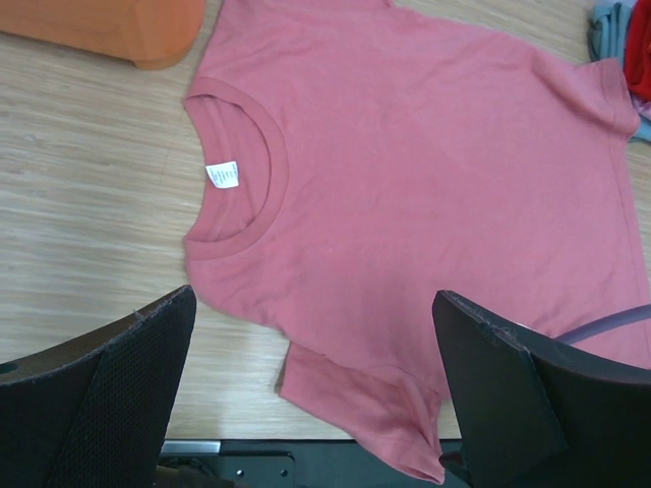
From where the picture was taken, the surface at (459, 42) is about 22 inches away.
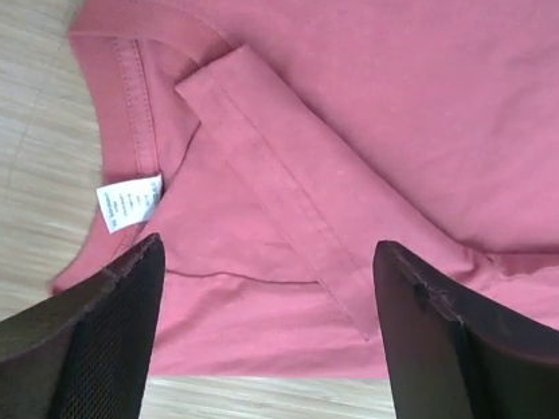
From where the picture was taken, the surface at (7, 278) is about 12 inches away.
